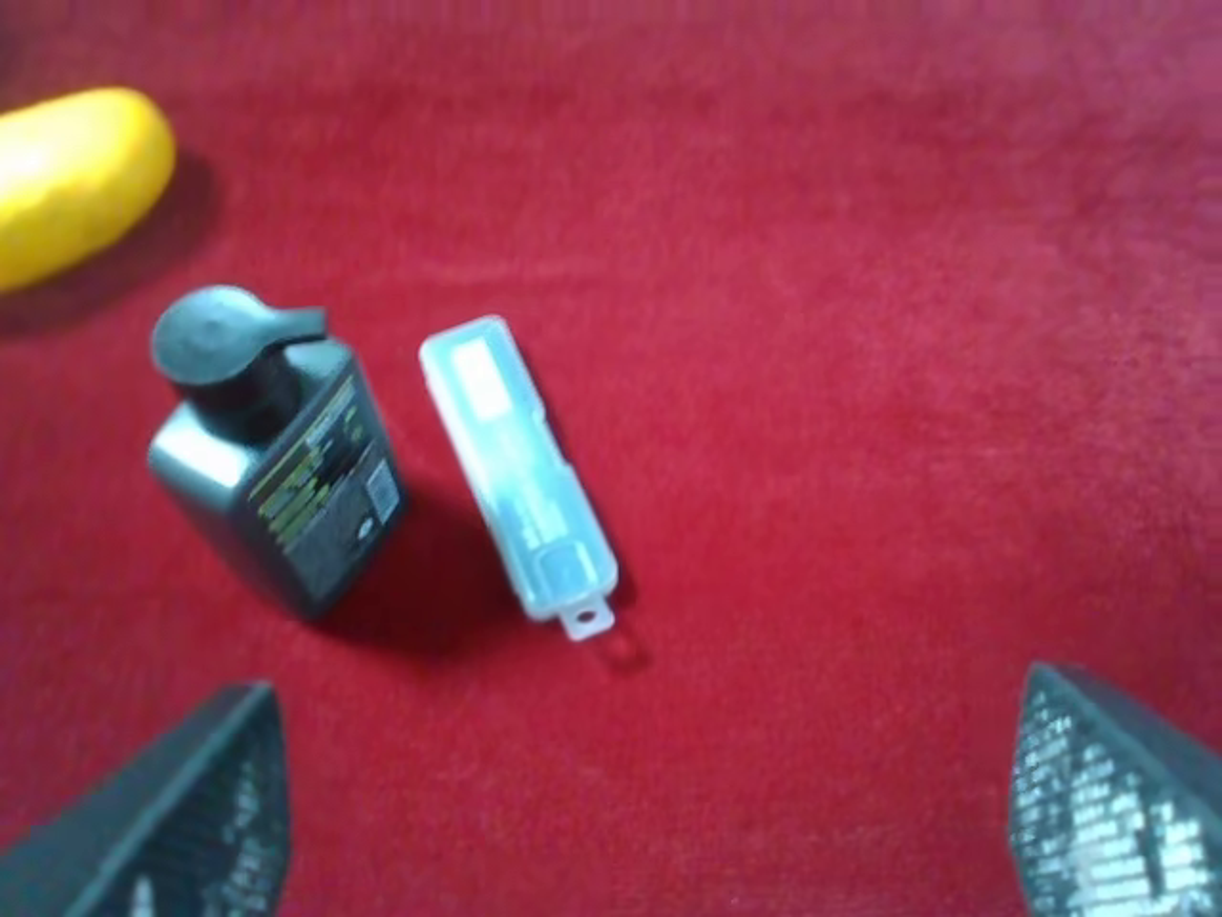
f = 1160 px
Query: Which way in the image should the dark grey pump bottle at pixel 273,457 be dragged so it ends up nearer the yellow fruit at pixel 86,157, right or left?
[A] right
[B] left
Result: [B] left
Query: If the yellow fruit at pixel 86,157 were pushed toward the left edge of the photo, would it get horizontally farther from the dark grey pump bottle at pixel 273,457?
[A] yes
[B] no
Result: [A] yes
